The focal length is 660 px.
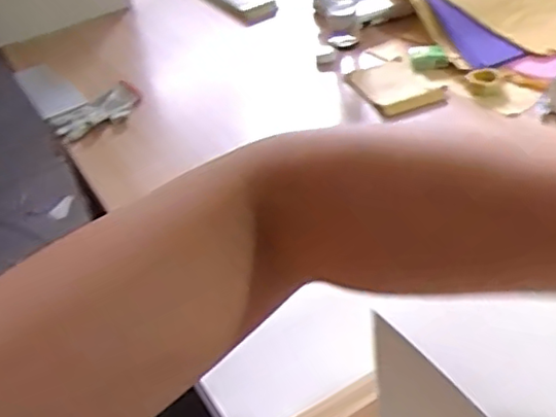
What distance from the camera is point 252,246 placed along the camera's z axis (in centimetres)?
27.0

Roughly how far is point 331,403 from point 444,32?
3.050 feet

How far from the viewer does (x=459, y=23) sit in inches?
54.40

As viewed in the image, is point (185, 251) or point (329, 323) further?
point (329, 323)

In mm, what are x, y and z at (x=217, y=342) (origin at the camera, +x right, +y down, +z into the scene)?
(-25, 56, 273)

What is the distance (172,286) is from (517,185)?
137 mm

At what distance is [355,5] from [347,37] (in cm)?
7.1

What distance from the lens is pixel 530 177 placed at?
0.219 meters

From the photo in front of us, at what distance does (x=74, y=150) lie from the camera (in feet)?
4.240

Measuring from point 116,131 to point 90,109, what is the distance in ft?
0.457

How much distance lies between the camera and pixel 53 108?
1.511 meters

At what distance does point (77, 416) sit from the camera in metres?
0.244

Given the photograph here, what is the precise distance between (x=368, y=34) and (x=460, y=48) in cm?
24.4

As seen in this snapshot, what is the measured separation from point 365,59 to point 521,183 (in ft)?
4.007

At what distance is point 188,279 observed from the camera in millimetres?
268

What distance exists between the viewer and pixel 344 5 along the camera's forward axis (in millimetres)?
1474

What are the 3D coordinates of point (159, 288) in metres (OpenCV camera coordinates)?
(-0.048, 0.032, 0.264)

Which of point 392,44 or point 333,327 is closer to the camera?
point 333,327

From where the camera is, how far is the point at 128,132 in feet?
4.203

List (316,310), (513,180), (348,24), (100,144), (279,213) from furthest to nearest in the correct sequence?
(348,24)
(100,144)
(316,310)
(279,213)
(513,180)

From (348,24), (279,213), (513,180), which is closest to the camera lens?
(513,180)

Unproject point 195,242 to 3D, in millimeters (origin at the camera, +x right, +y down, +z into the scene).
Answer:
(-34, 14, 272)

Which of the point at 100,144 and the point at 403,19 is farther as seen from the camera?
the point at 403,19
